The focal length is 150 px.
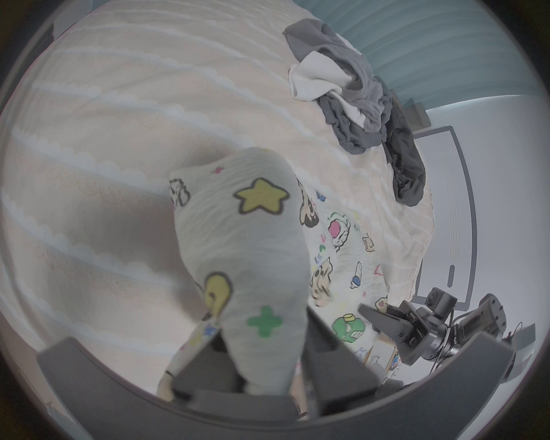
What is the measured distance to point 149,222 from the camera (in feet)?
0.339

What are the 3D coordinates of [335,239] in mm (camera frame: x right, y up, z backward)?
(73, -23, -172)

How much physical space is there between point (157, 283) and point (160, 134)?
13.8 centimetres

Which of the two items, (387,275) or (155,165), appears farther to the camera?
(387,275)

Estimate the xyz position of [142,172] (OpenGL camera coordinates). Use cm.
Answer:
(-11.8, 4.2, -10.1)

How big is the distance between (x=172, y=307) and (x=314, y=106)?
0.350 metres

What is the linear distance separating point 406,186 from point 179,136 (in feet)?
2.058

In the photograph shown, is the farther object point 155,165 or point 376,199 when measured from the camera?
point 376,199

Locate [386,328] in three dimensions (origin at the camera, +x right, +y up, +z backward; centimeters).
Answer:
(13.8, -13.4, -13.1)

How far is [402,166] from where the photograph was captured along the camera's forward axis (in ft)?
1.340

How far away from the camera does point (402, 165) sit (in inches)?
15.73

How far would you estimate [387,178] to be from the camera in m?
0.402

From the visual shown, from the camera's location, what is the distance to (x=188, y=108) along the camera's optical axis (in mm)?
120

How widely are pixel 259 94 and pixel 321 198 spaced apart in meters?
0.179

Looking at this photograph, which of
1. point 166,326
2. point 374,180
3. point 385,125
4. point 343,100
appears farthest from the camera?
point 385,125

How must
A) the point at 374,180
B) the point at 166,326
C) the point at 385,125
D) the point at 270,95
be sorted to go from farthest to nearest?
the point at 385,125 > the point at 374,180 > the point at 270,95 > the point at 166,326

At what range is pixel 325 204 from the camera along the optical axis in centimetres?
22.2

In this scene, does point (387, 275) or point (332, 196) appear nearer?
point (332, 196)

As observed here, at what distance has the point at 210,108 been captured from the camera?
13.2 cm

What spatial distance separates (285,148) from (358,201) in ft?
0.583

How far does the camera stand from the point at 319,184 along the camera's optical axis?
216mm

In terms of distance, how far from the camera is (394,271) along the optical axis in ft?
1.368

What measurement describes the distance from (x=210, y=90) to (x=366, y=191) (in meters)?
0.326
